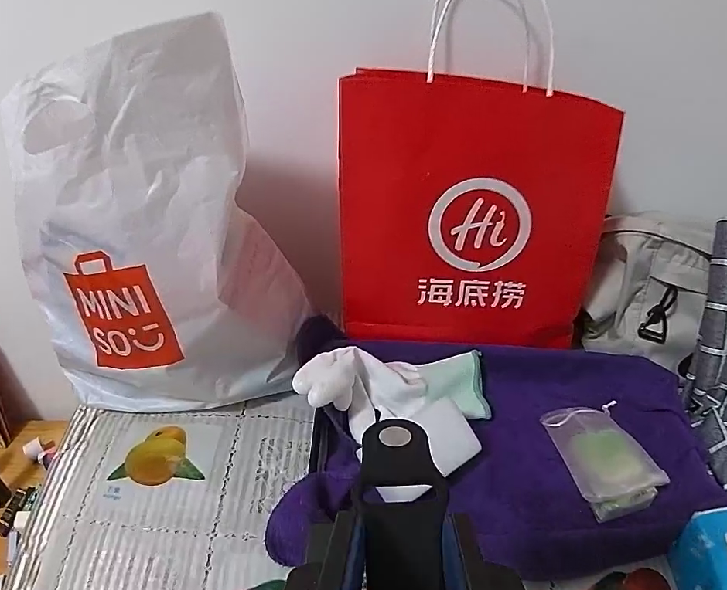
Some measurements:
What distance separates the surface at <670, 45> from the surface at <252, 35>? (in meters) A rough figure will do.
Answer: 0.43m
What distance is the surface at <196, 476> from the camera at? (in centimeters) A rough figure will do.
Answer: 35cm
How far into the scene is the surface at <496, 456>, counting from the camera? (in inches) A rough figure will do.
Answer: 14in
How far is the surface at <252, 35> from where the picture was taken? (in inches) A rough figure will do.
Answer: 16in
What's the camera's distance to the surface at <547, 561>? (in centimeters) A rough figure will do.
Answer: 26cm
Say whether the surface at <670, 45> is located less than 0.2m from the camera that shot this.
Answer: no
